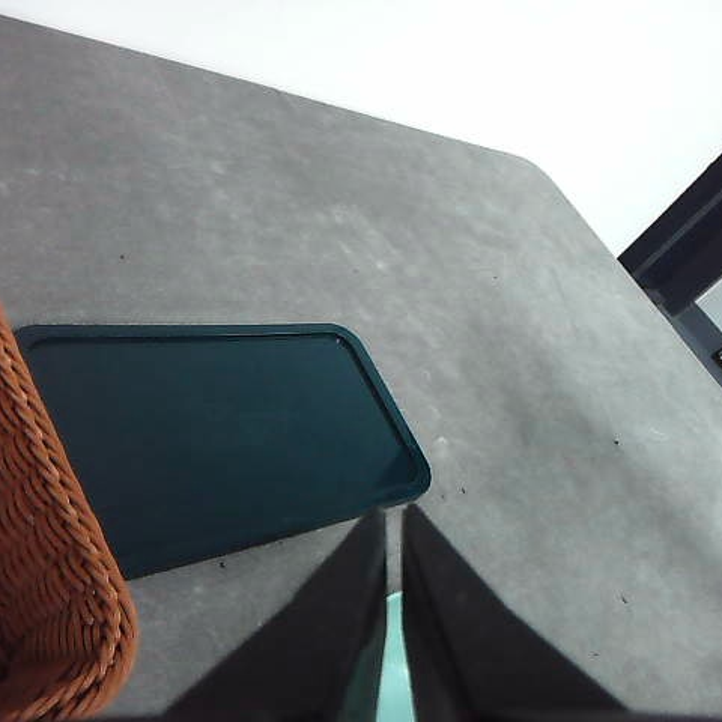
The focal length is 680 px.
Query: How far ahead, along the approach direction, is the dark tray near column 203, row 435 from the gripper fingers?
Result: 10.9 inches
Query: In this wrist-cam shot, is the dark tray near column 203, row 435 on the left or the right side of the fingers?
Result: left
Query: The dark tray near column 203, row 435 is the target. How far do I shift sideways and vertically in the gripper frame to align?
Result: left 4.7 inches and down 4.7 inches
